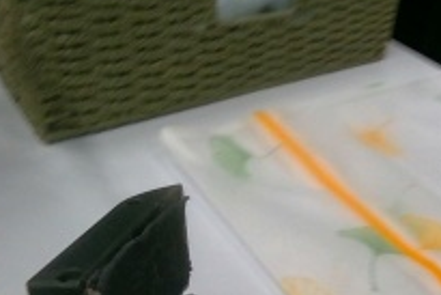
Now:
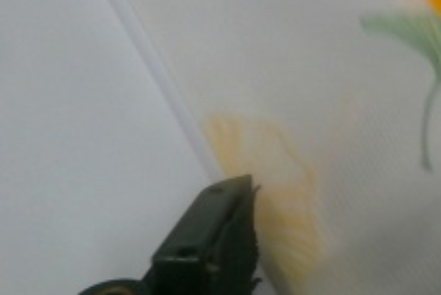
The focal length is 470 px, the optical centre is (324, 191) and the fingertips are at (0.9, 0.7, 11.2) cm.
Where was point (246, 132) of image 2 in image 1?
[298, 282]
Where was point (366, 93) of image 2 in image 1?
[344, 263]
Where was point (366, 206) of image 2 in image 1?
out of view
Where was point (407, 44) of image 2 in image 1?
[359, 241]
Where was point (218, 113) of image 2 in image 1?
[286, 276]
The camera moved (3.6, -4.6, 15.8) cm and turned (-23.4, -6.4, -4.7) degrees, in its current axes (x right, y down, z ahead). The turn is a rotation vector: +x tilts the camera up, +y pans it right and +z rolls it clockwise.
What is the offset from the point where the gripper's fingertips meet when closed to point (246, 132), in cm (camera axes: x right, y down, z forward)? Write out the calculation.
Same point in image 1: (298, 282)
Lens distortion: small
Corrected for the turn = (298, 282) rotated by (23.4, 6.4, 4.7) degrees = (352, 87)
Parallax in x = 352 − 246 = 106 px
Pixels from centre = 352 − 324 = 28 px
Depth = (focal length × move right − pixels from centre × move ahead) / parallax = (470 × 3.6 − 28 × 15.8) / 106 = (1692 − 442.4) / 106 = 1249.6 / 106 = 11.8 cm
Right of the camera = (x − centre x) × depth / focal length = (246 − 324) × 11.8 / 470 = -2.0 cm
Down from the camera = (y − centre y) × depth / focal length = (132 − 191) × 11.8 / 470 = -1.5 cm
Offset = (right, down, depth) − fingertips = (-2.0, -1.5, 11.8) − (0.9, 0.7, 11.2) = (-2.9, -2.2, 0.6) cm
Between the fingers? no
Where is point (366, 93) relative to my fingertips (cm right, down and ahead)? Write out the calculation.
Same point in image 1: (344, 263)
Lens distortion: small
Corrected for the turn = (344, 263) rotated by (23.4, 6.4, 4.7) degrees = (401, 71)
Parallax in x = 401 − 366 = 35 px
Pixels from centre = 401 − 324 = 77 px
Depth = (focal length × move right − pixels from centre × move ahead) / parallax = (470 × 3.6 − 77 × 15.8) / 35 = (1692 − 1216.6) / 35 = 475.4 / 35 = 13.6 cm
Right of the camera = (x − centre x) × depth / focal length = (366 − 324) × 13.6 / 470 = 1.2 cm
Down from the camera = (y − centre y) × depth / focal length = (93 − 191) × 13.6 / 470 = -2.8 cm
Offset = (right, down, depth) − fingertips = (1.2, -2.8, 13.6) − (0.9, 0.7, 11.2) = (0.3, -3.5, 2.4) cm
Between the fingers? no
